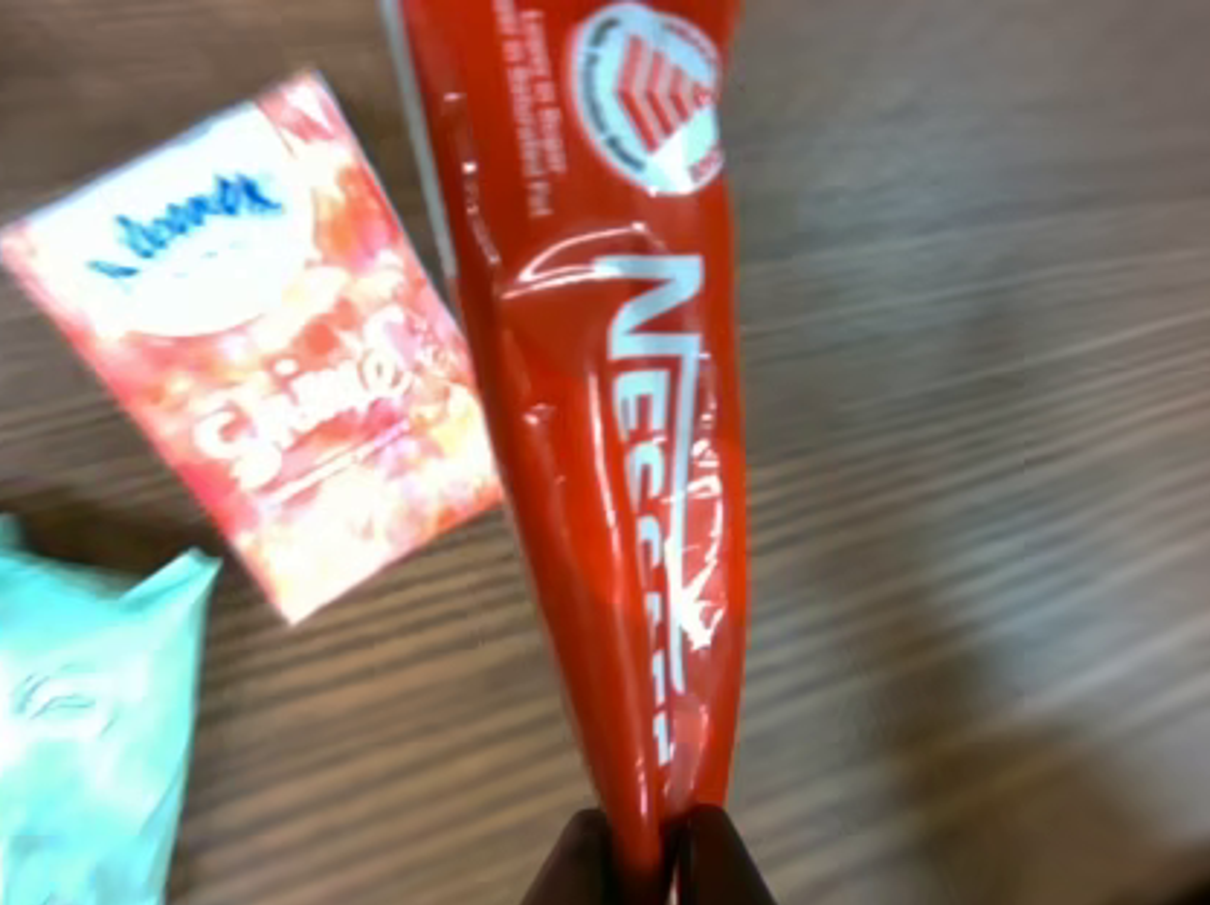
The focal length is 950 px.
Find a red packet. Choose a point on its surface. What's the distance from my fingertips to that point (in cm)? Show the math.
Where the fingertips would meet: at (646, 857), depth ≈ 9.5 cm
Red packet: at (224, 274), depth ≈ 13.8 cm
Ahead = object depth - fingertip depth = 13.8 - 9.5 = 4.3 cm
Right of the fingertips ≈ -6.3 cm
Down from the fingertips ≈ -7.1 cm
Distance = sqrt(ahead^2 + right^2 + down^2) = sqrt(4.3^2 + (-6.3)^2 + (-7.1)^2) = 10.4 cm
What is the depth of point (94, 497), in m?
0.17
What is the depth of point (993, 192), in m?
0.23
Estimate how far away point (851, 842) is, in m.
0.28
